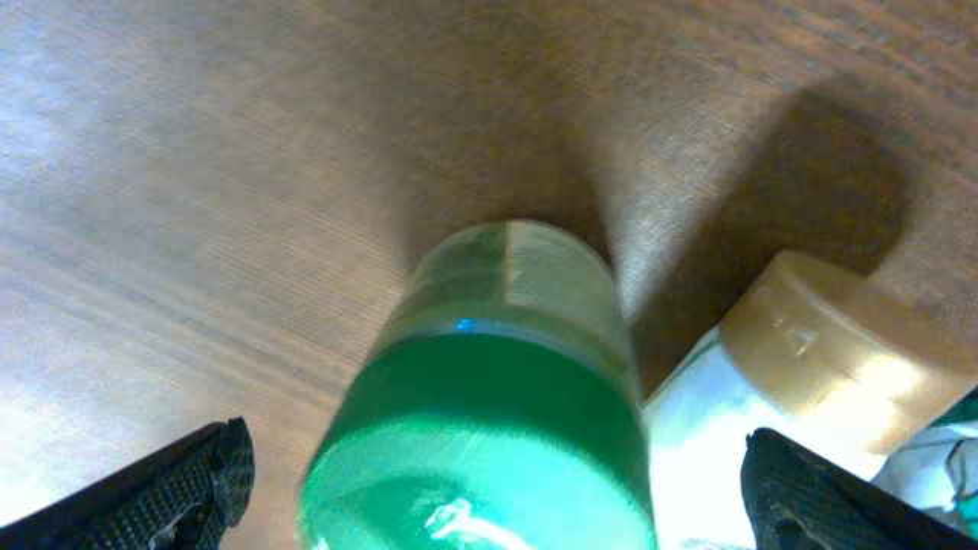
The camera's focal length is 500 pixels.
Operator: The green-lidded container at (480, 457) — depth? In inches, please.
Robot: 3.1 in.
